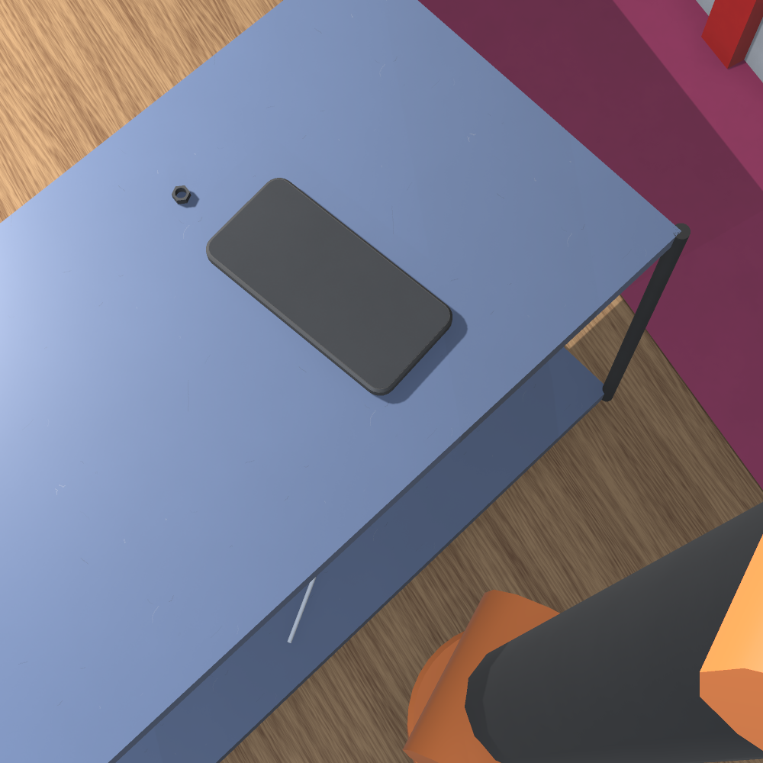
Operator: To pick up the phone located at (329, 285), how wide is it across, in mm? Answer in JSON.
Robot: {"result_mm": 69}
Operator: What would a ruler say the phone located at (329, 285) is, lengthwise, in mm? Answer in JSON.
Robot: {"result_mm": 142}
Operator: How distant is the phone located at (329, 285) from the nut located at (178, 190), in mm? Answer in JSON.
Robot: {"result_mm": 113}
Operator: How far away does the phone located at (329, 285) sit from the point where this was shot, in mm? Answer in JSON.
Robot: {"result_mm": 794}
